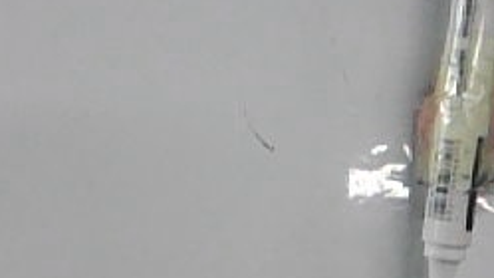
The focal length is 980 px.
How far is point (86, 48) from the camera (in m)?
0.298
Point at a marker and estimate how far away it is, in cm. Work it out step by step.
Position in the image: (479, 0)
Endpoints: (437, 84), (493, 92)
Apparent span = sqrt((493 - 437)**2 + (92 - 84)**2) = 57 px
Physical span ~ 1.6 cm
Distance from the camera = focal length * physical span / apparent span = 980 * 1.6 / 57 = 27.5 cm
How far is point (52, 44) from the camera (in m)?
0.298
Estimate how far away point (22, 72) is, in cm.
29.8
